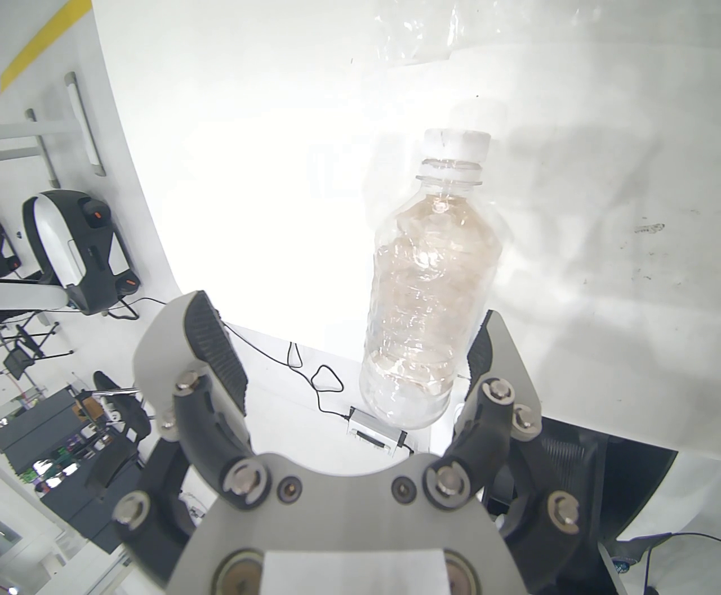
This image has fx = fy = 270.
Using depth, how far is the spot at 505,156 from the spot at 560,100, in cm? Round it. 3cm
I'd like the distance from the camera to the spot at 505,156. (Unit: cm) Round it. 14cm
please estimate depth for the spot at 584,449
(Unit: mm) 549mm
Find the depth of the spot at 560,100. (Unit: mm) 119mm
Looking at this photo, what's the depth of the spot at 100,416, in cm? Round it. 376cm
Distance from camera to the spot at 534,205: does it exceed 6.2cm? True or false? true
